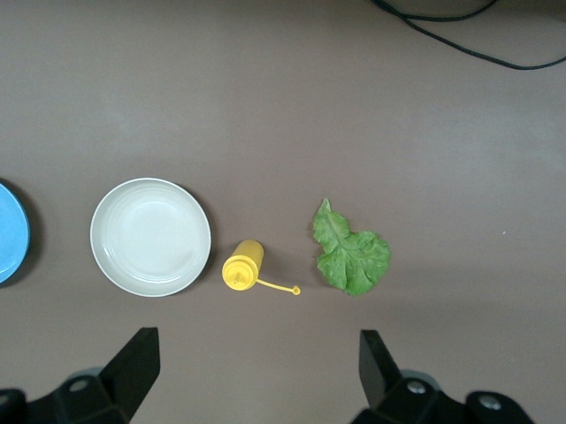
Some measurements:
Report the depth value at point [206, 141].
22 inches.
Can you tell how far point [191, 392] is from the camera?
24 inches.
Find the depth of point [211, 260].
23 inches.
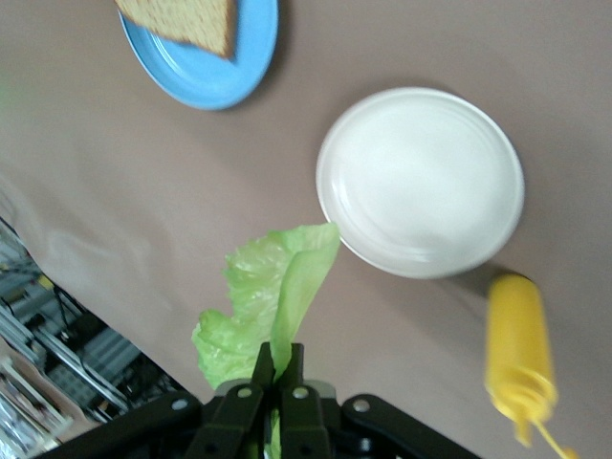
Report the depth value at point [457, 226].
15 inches.
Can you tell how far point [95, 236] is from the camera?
28 inches.
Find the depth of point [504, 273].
16 inches.
